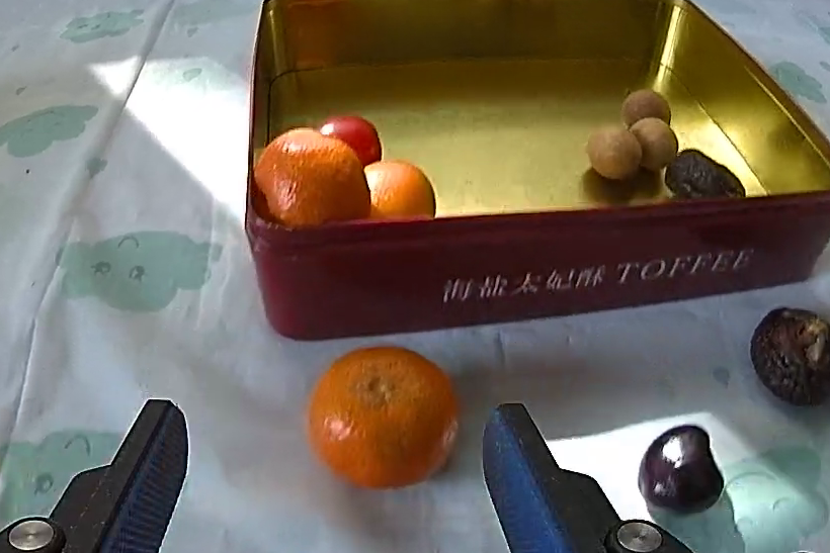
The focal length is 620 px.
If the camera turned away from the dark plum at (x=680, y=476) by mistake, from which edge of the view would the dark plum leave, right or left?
right

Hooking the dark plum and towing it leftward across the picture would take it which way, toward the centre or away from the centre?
toward the centre

